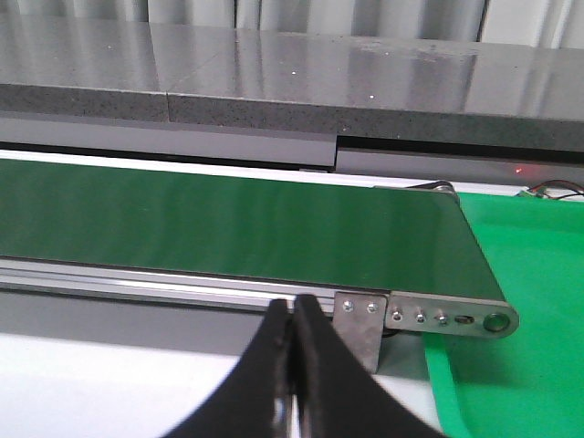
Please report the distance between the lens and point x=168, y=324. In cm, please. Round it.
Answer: Roughly 35 cm.
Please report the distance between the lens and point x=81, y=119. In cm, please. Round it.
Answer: Roughly 61 cm.
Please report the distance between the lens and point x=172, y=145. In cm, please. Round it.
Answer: Roughly 62 cm.
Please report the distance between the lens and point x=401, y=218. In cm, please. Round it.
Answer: Roughly 37 cm.
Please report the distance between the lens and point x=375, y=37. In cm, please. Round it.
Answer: Roughly 105 cm.
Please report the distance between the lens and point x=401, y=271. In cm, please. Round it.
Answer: Roughly 31 cm.
